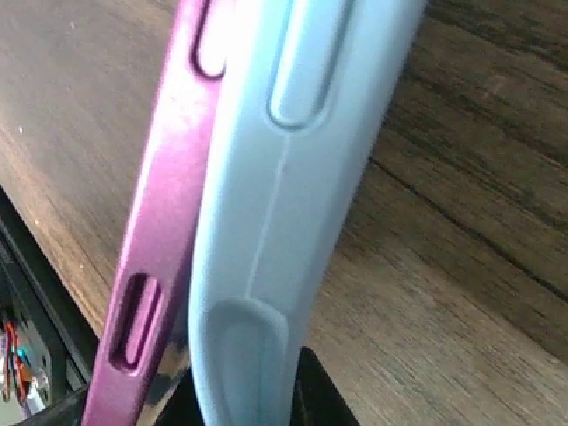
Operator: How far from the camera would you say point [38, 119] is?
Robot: Somewhere near 265 millimeters.
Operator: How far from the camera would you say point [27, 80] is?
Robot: Somewhere near 264 millimeters.
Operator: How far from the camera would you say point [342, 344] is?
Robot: Somewhere near 137 millimeters.
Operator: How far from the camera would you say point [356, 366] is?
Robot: Somewhere near 135 millimeters.
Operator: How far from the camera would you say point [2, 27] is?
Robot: Somewhere near 274 millimeters.
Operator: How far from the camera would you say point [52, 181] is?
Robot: Somewhere near 271 millimeters.
